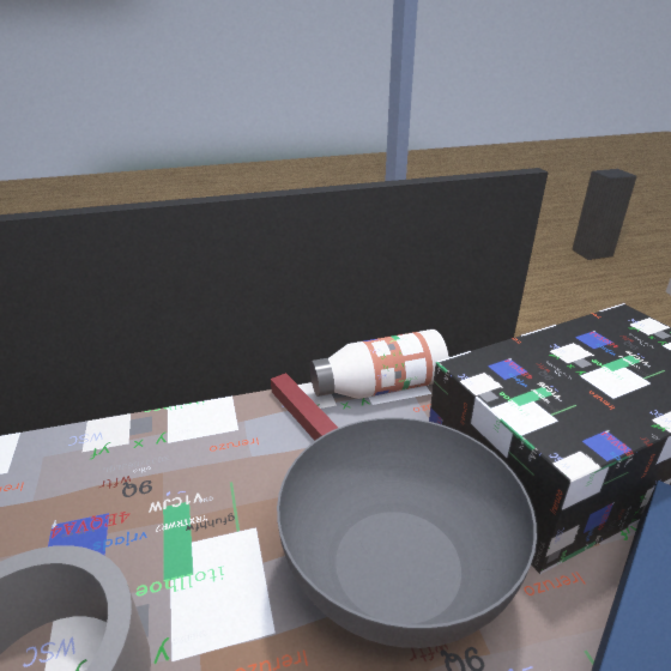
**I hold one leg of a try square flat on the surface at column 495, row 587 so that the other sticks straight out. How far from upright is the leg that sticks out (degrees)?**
about 52 degrees

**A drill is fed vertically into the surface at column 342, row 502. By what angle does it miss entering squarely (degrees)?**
about 45 degrees

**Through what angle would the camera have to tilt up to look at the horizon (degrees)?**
about 32 degrees

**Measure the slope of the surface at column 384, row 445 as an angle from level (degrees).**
about 72 degrees

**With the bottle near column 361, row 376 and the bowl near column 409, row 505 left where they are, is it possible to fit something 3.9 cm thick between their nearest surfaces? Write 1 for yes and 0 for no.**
1

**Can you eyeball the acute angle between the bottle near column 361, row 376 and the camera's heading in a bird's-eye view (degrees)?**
about 73 degrees

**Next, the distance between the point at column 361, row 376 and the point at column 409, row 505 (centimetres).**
about 11.4 cm

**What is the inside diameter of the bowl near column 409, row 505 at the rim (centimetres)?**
about 13.4 cm

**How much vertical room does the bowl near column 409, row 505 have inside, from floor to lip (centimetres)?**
about 5.3 cm

